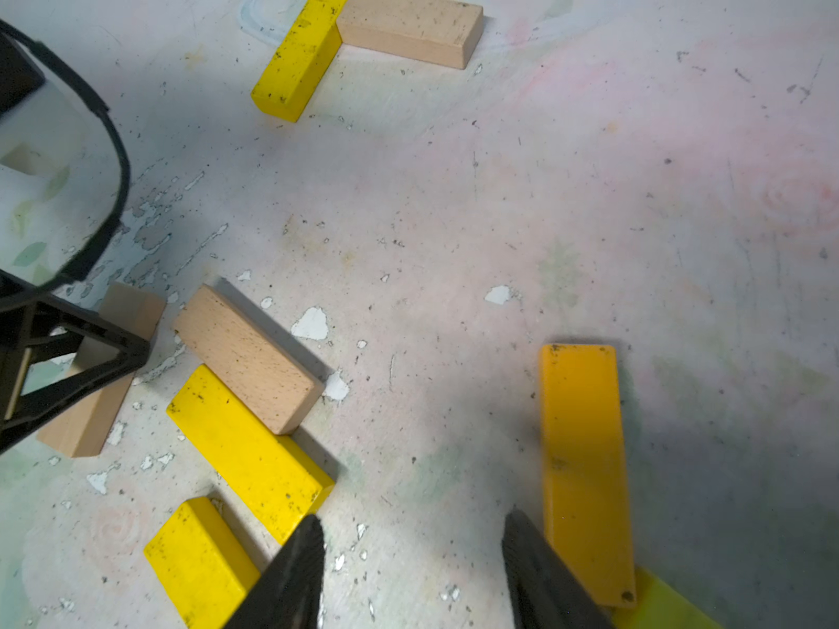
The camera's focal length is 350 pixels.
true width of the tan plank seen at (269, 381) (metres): 0.031
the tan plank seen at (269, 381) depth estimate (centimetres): 17.6
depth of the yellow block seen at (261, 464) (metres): 0.166
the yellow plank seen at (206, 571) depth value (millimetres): 158
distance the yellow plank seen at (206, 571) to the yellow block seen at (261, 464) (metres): 0.048
